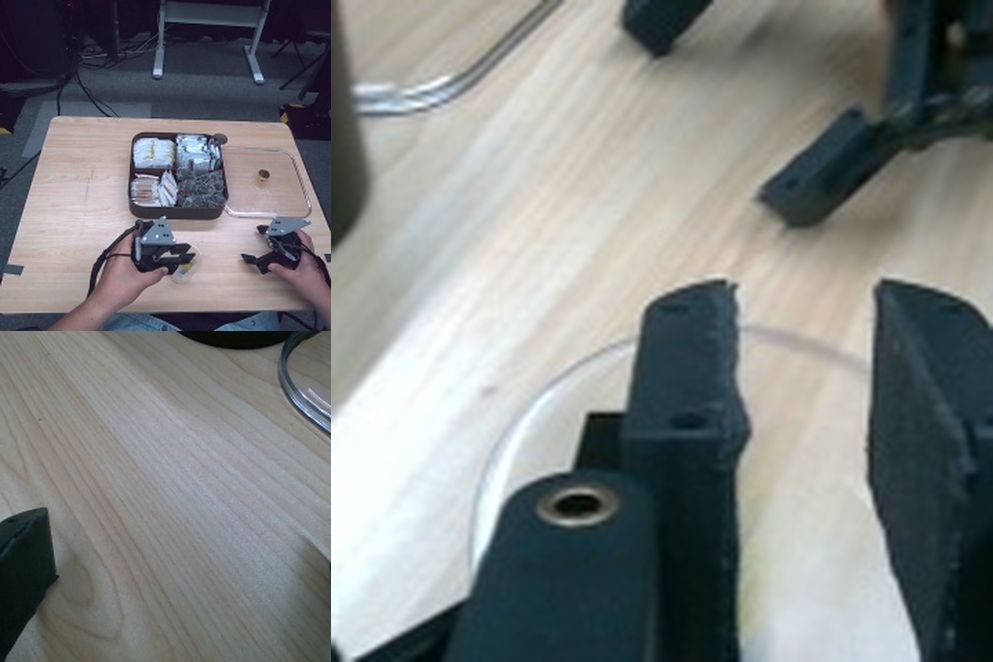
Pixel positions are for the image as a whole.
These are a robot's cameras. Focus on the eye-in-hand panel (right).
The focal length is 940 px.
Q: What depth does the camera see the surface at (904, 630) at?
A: The camera sees the surface at (904, 630) at a depth of 211 mm.
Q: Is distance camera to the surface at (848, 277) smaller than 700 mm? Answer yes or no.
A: Yes.
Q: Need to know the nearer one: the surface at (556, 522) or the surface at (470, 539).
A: Out of the surface at (556, 522) and the surface at (470, 539), closest to the camera is the surface at (556, 522).
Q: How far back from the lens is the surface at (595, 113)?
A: In this image, the depth of the surface at (595, 113) is roughly 319 mm.
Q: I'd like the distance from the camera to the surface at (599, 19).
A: In this image, the depth of the surface at (599, 19) is roughly 353 mm.
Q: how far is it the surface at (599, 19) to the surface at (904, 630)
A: In the real scene, the surface at (599, 19) and the surface at (904, 630) are separated by 245 mm, point to point.
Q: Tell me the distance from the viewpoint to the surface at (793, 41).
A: The surface at (793, 41) sits 358 mm from the camera.
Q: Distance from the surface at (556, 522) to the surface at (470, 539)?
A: The 3D distance between the surface at (470, 539) and the surface at (556, 522) comes to 150 mm.
